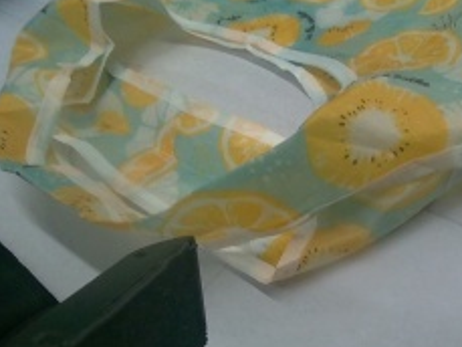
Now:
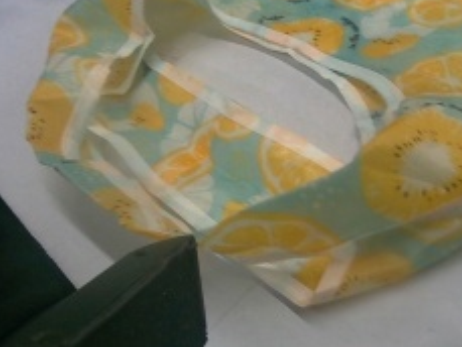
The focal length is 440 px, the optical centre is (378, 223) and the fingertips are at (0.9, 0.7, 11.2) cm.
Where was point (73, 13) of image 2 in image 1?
[32, 28]
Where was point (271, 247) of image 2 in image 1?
[230, 227]
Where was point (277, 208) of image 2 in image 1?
[228, 185]
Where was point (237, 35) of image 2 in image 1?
[196, 38]
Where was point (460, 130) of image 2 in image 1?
[405, 96]
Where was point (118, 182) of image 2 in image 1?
[81, 182]
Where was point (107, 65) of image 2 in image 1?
[68, 74]
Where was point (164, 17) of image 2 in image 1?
[125, 28]
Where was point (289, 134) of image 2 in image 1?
[248, 123]
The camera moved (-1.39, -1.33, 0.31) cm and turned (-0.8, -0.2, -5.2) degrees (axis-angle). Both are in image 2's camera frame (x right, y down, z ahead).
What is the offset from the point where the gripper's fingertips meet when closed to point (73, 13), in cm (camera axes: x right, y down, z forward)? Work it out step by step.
Match in image 1: (32, 28)
Lens distortion: small
Corrected for the turn = (32, 28) rotated by (0.8, 0.2, 5.2) degrees = (52, -10)
Parallax in y = -10 - 13 = -23 px
Pixels from centre = -10 - 223 = -233 px
Depth = (focal length * move down - pixels from centre * move ahead) / parallax = (440 * (-1.33) - (-233) * 0.31) / (-23) = (-585.2 - (-72.23)) / (-23) = -512.97 / (-23) = 22.3 cm
Right of the camera ~ -15.6 cm
Down from the camera ~ -10.8 cm
From the fingertips = (right, down, depth) - fingertips = (-15.6, -10.8, 22.3) - (0.9, 0.7, 11.2) = (-16.5, -11.5, 11.1) cm
Would closing now pinch that exact spot? no
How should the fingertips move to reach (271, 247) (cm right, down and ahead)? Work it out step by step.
Match in image 1: (230, 227)
Lens distortion: small
Corrected for the turn = (230, 227) rotated by (0.8, 0.2, 5.2) degrees = (232, 208)
Parallax in x = 232 - 271 = -39 px
Pixels from centre = 232 - 378 = -146 px
Depth = (focal length * move right - pixels from centre * move ahead) / parallax = (440 * (-1.39) - (-146) * 0.31) / (-39) = (-611.6 - (-45.26)) / (-39) = -566.34 / (-39) = 14.5 cm
Right of the camera = (x - centre x) * depth / focal length = (271 - 378) * 14.5 / 440 = -3.5 cm
Down from the camera = (y - centre y) * depth / focal length = (247 - 223) * 14.5 / 440 = 0.8 cm
From the fingertips = (right, down, depth) - fingertips = (-3.5, 0.8, 14.5) - (0.9, 0.7, 11.2) = (-4.4, 0.1, 3.3) cm
Would closing now pinch that exact spot? no
